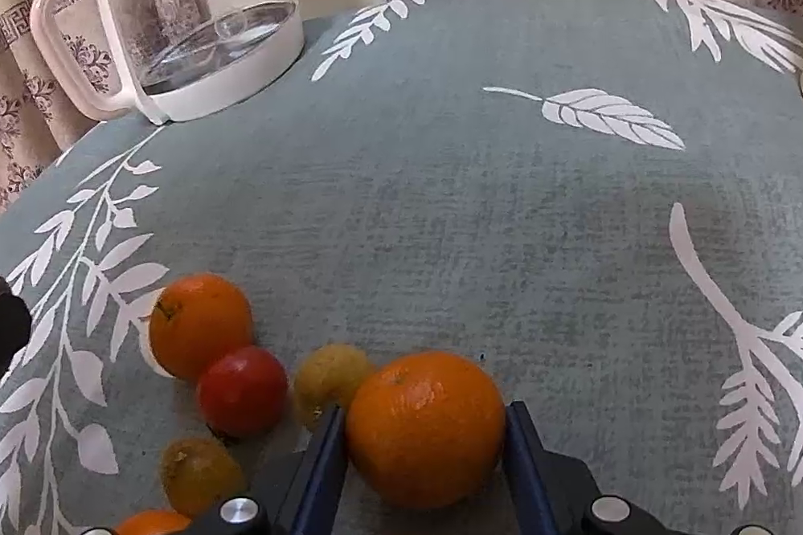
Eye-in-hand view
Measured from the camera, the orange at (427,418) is 4.1 inches away.
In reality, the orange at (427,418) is 1.4 inches wide.
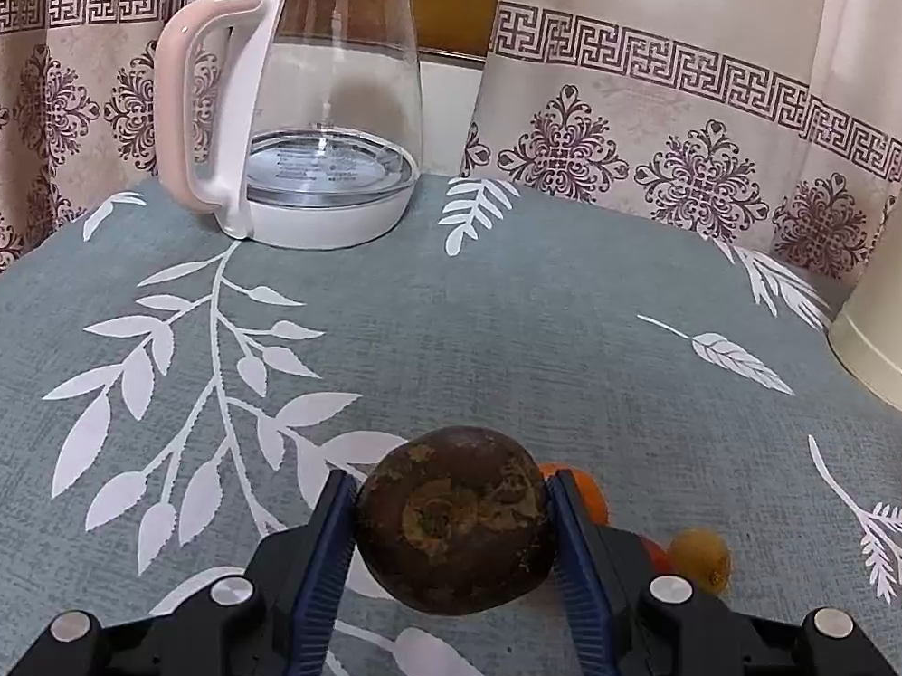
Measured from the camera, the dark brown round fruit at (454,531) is 4.0 inches away.
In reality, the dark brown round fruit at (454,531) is 1.6 inches wide.
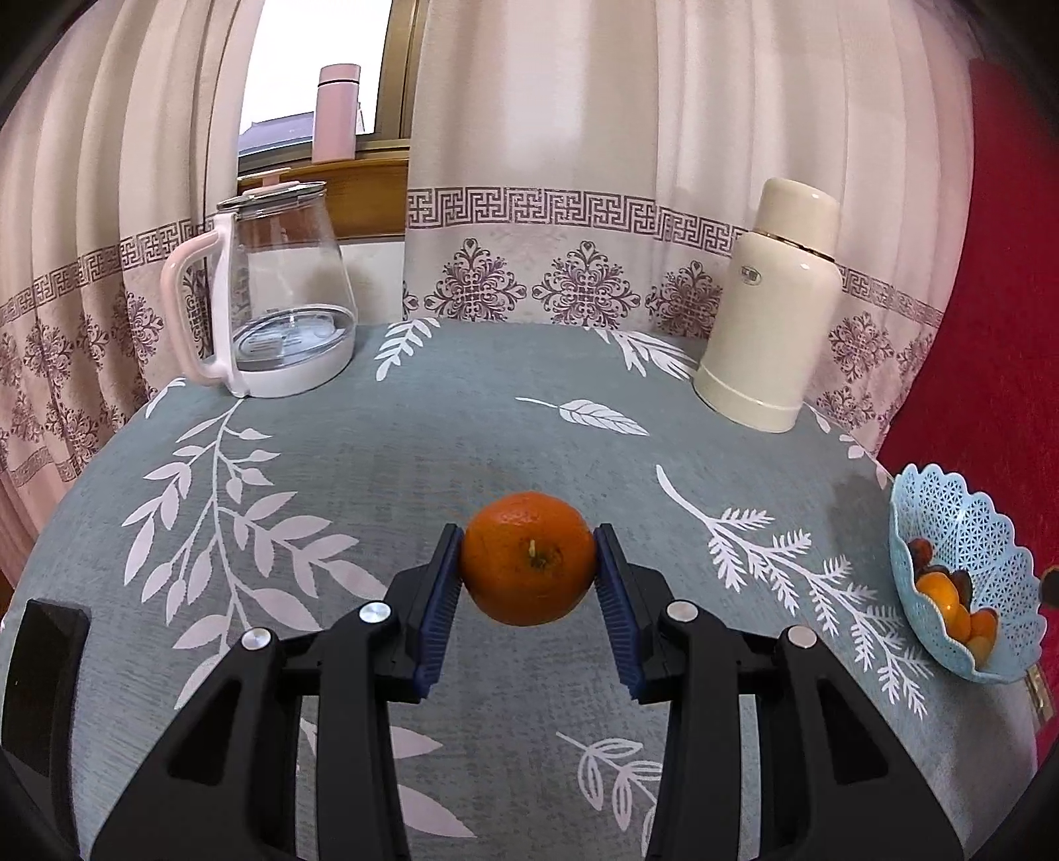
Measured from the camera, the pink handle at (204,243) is 8.8 inches away.
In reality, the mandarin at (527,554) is 1.5 inches wide.
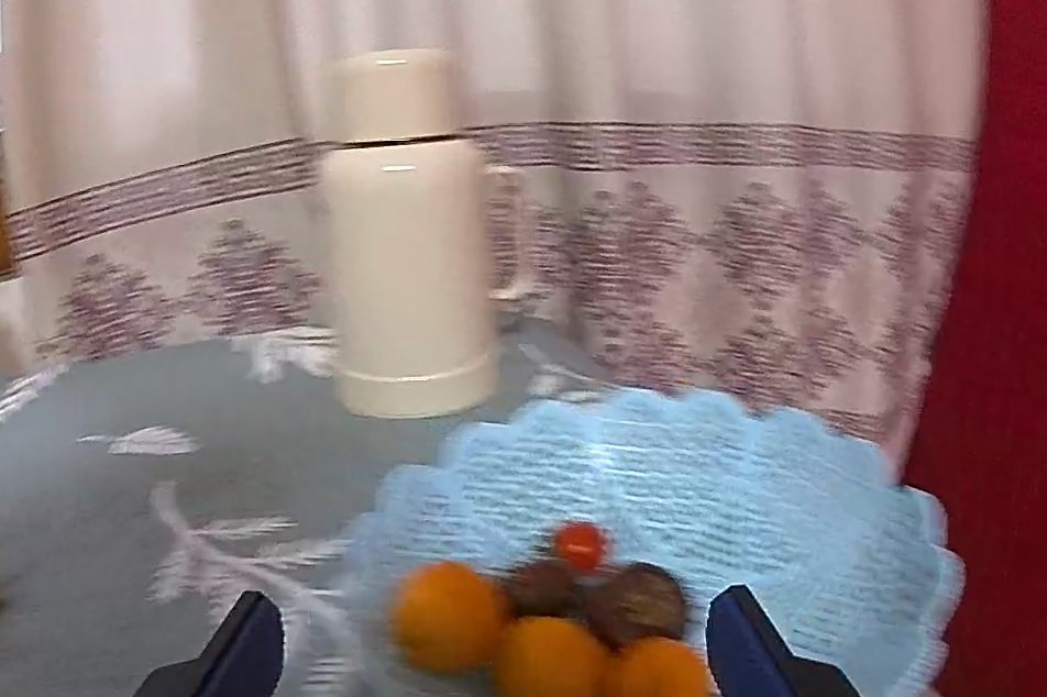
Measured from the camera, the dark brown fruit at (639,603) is 9.0 inches away.
